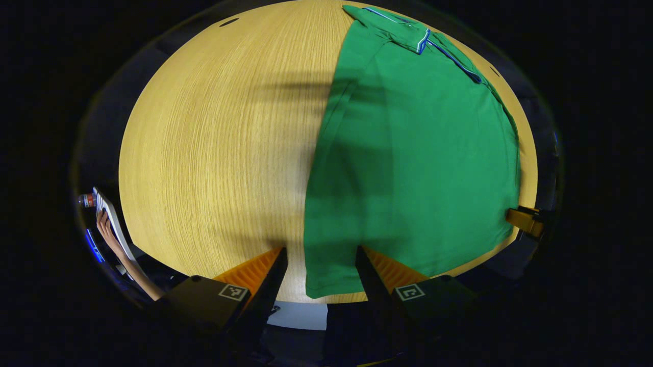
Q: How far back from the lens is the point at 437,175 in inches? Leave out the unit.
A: 5.7
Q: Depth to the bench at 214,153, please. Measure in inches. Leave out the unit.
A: 5.2
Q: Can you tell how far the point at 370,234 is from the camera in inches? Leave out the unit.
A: 5.8
